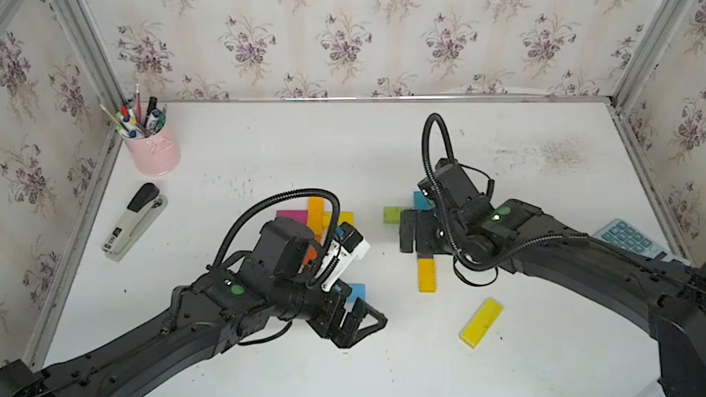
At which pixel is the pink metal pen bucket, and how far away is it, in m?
(158, 155), 1.046 m
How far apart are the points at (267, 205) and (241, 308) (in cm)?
11.8
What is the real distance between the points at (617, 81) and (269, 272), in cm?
99.9
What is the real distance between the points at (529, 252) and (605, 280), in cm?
8.6
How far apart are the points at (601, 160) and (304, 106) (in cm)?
67.9
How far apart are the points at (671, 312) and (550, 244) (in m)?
0.140
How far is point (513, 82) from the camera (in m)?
1.274
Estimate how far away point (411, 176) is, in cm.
110.4
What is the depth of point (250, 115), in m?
1.249
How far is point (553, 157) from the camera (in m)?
1.142
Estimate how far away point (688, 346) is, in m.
0.443
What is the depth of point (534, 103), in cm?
126.8
